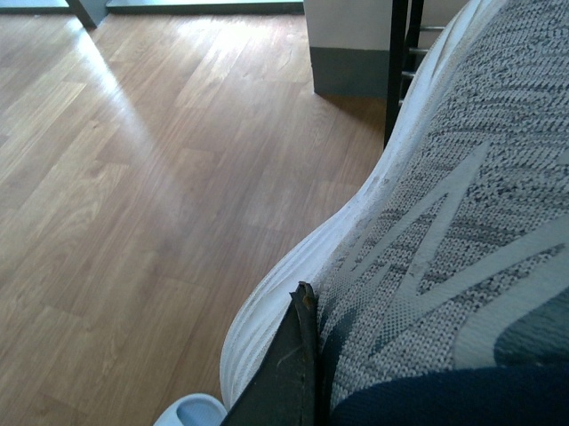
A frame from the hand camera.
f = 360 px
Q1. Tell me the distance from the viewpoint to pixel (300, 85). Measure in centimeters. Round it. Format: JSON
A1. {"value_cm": 88}

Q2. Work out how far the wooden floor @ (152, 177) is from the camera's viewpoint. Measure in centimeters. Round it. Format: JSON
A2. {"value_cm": 80}

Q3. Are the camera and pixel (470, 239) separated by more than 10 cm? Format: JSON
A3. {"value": false}

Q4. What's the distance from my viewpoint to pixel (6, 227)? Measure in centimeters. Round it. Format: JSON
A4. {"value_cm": 81}

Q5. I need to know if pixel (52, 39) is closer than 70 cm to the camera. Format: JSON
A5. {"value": false}

